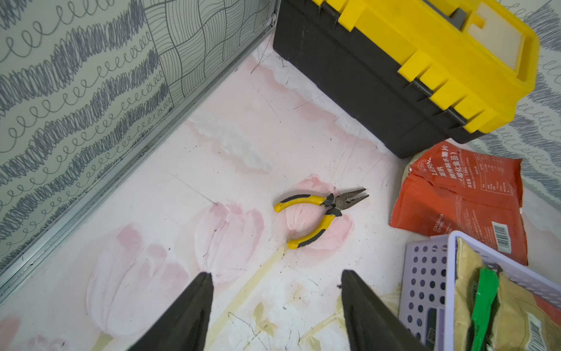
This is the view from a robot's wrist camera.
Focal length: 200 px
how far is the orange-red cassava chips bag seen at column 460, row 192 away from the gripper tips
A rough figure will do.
Estimated at 42 centimetres.

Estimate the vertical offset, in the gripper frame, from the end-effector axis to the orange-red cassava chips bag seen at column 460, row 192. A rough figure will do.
Move 10 centimetres down.

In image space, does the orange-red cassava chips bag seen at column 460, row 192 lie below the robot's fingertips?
No.

